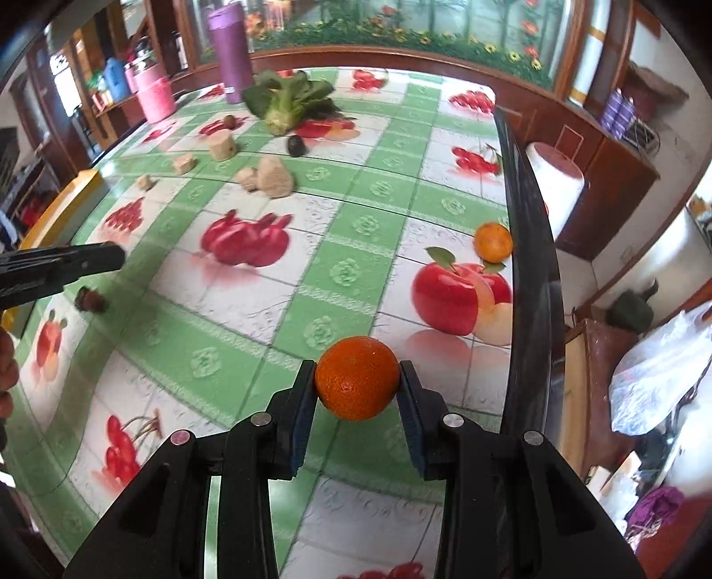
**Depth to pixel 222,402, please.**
Roughly 0.147 m.

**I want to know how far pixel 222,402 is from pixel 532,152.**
Roughly 1.152 m.

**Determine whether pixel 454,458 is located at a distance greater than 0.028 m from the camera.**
Yes.

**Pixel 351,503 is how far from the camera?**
Roughly 0.118 m.

